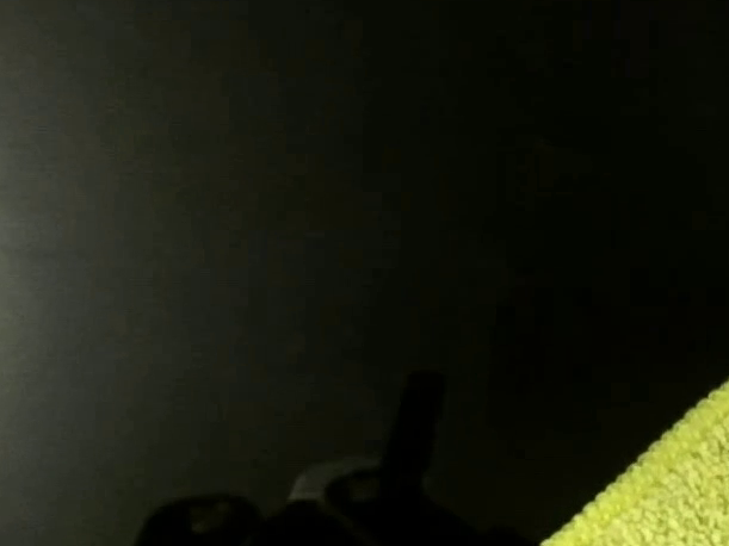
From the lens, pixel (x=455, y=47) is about one hundred sixty-nine millimetres away.
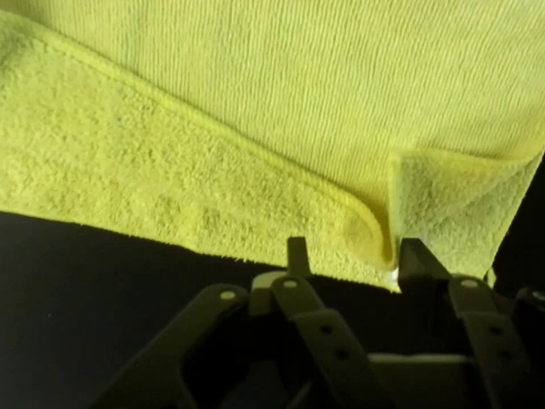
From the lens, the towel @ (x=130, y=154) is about two hundred ten millimetres away.
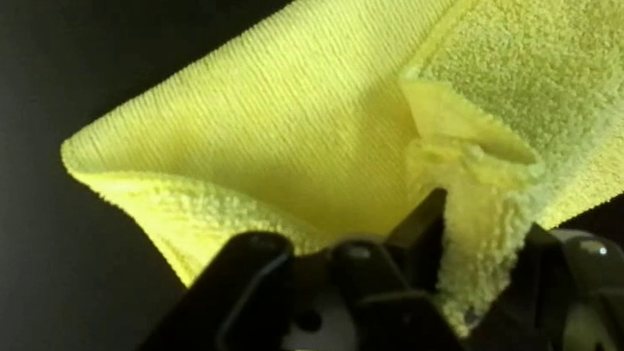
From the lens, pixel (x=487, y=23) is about two hundred three millimetres away.
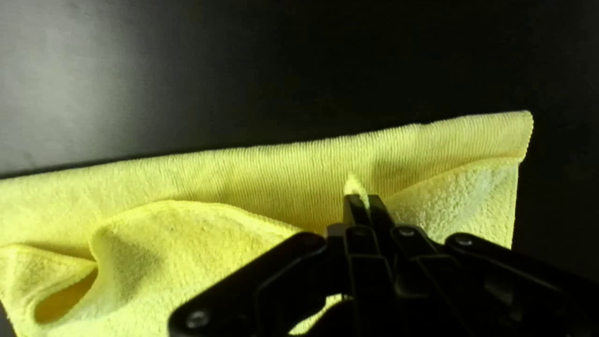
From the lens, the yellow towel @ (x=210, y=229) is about two hundred fifteen millimetres away.
